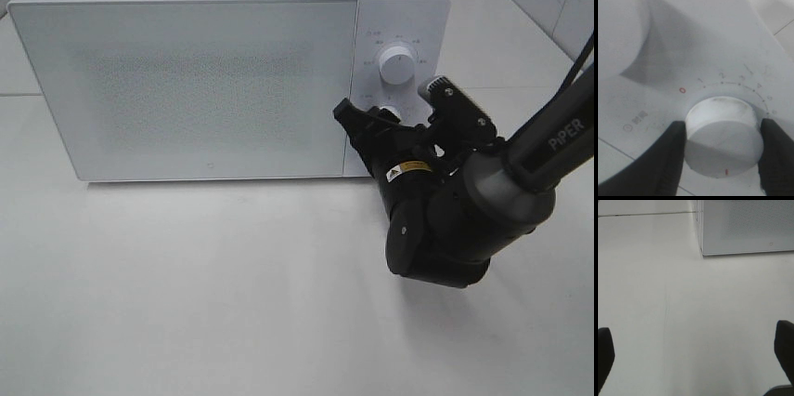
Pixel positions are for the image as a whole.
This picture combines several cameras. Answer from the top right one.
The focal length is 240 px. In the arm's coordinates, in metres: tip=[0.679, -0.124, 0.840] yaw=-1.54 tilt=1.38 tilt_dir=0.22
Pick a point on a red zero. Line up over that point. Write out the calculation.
Red zero: pixel (682, 90)
Going straight down, the gripper lands at: (719, 139)
Gap right in the image ≈ 0.007 m (measured parallel to the ground, though from here the point appears left of the landing spot)
Gap up in the image ≈ 0.004 m
Image right, in the arm's axes = (cos(yaw), sin(yaw)) = (cos(-1.54), sin(-1.54)) = (0.031, -1.000)
Image up, in the arm's axes = (-sin(yaw), cos(yaw)) = (1.000, 0.031)
Move = gap right * image right + gap up * image up = 0.007 * (0.031, -1.000) + 0.004 * (1.000, 0.031) = (0.004, -0.007) m
New position = tip + move = (0.679, -0.124) + (0.004, -0.007) = (0.683, -0.131) m
Distance to move = sqrt(0.004^2 + (-0.007)^2) = 0.008 m
Lined up already (within 0.02 m)? 0.008 < 0.02, so yes
